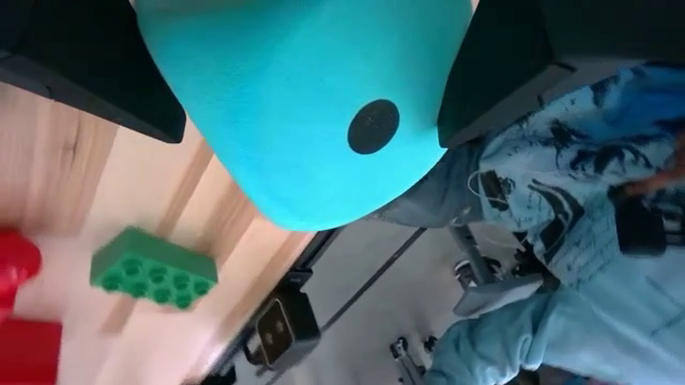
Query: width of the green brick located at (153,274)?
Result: About 4.0 cm
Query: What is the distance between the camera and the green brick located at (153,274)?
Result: About 19.7 cm
